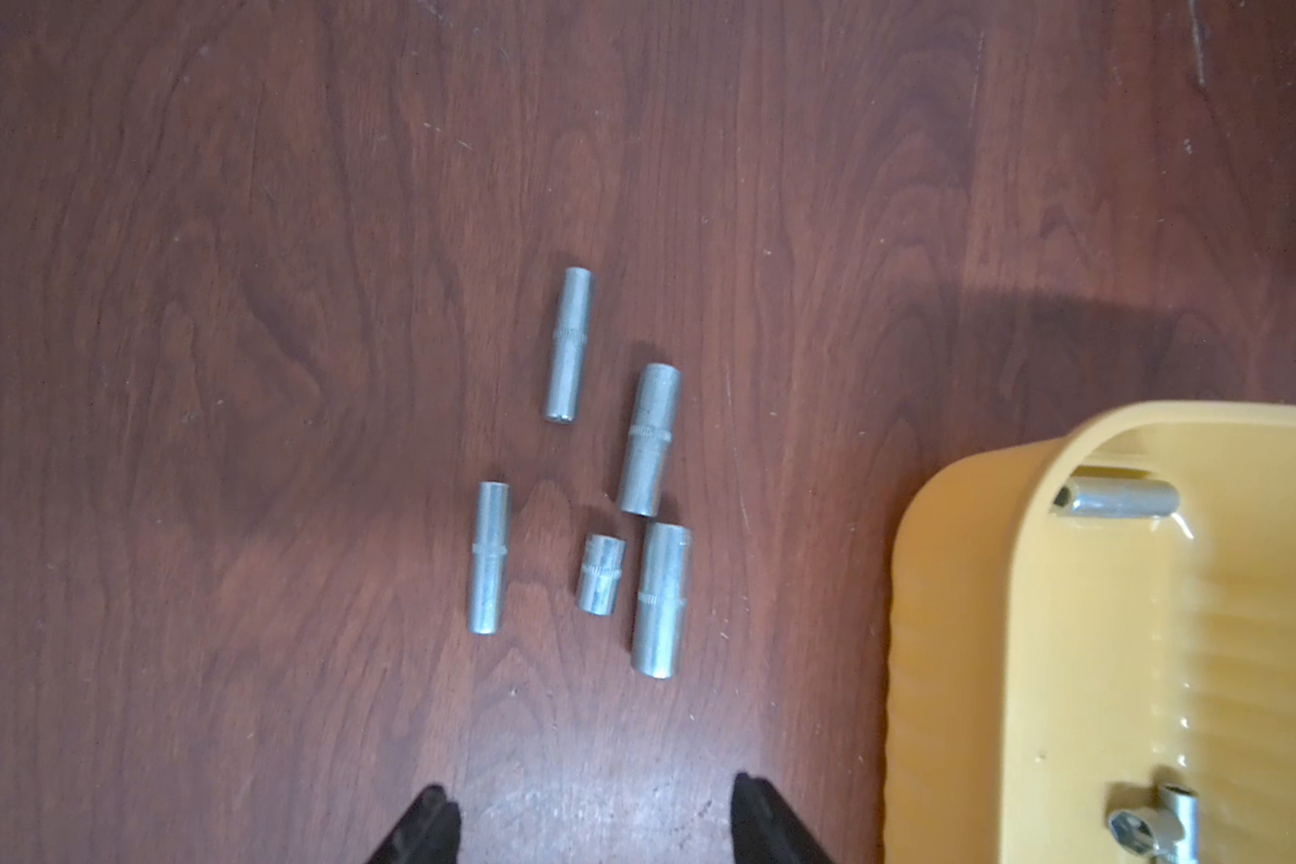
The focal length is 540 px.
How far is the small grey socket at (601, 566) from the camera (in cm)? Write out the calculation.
Real span ≈ 2.5 cm
Opposite edges: (594, 613), (607, 536)
Apparent span = √((607 - 594)² + (613 - 536)²) = 78 px
Distance = focal length × real span / apparent span = 540 × 2.5 / 78 = 17.3 cm
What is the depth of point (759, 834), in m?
0.079
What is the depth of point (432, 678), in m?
0.182
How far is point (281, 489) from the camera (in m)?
0.174
